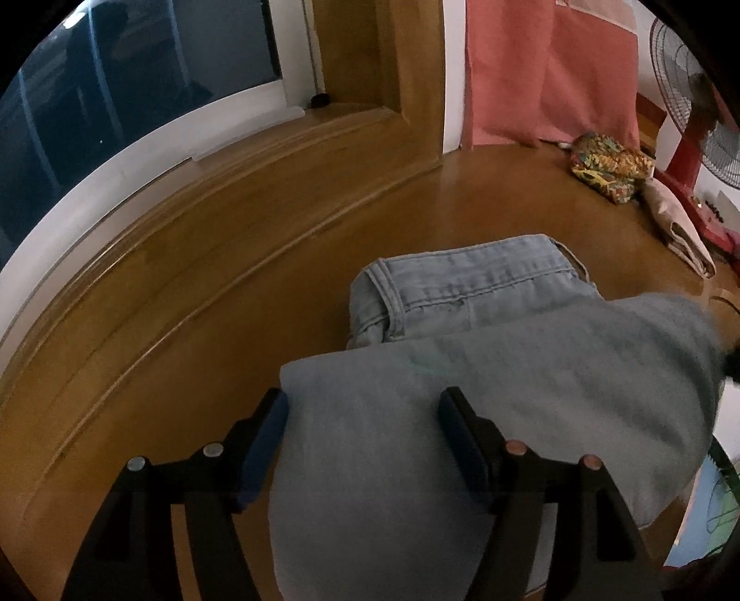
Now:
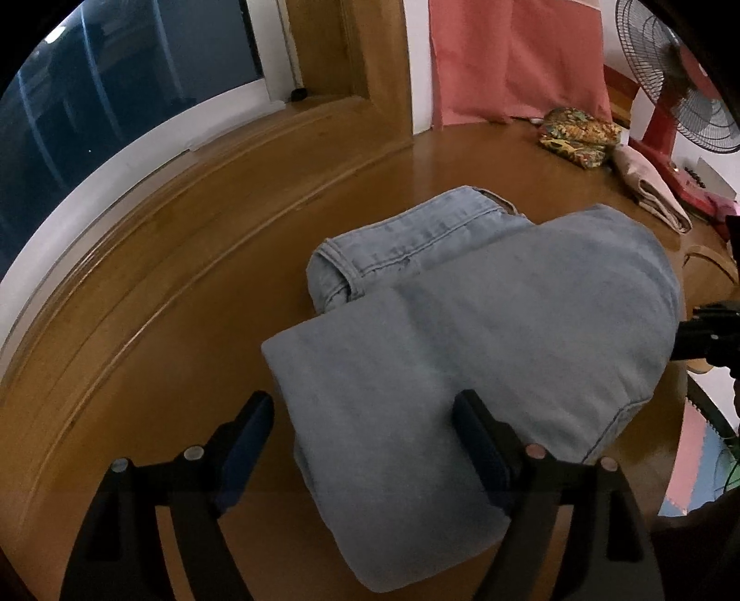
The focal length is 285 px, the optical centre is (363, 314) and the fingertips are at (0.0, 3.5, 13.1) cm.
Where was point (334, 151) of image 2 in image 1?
[357, 170]
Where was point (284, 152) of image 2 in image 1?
[302, 170]
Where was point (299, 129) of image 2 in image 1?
[320, 143]
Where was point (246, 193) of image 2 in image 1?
[255, 217]
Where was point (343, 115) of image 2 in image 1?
[370, 128]
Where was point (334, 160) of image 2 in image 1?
[356, 180]
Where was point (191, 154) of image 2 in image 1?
[195, 163]
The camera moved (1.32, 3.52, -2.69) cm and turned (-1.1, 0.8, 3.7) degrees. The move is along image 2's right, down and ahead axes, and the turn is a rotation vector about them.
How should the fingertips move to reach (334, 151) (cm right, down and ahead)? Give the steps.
Match in image 1: (357, 170)
Lens distortion: too large to triangulate
Depth by eye ≈ 26.7 cm
Right of the camera ≈ -3.1 cm
Down from the camera ≈ -17.4 cm
From the fingertips = (right, down, depth) - fingertips = (-3.1, -17.4, 26.7) - (0.0, 3.5, 13.1) = (-3.1, -20.9, 13.6) cm
Is that point where the fingertips would close? no
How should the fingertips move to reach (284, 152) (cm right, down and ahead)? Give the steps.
Match in image 1: (302, 170)
Lens distortion: too large to triangulate
Depth by eye ≈ 22.7 cm
Right of the camera ≈ -7.3 cm
Down from the camera ≈ -15.1 cm
From the fingertips = (right, down, depth) - fingertips = (-7.3, -15.1, 22.7) - (0.0, 3.5, 13.1) = (-7.3, -18.6, 9.6) cm
Is that point where the fingertips would close? no
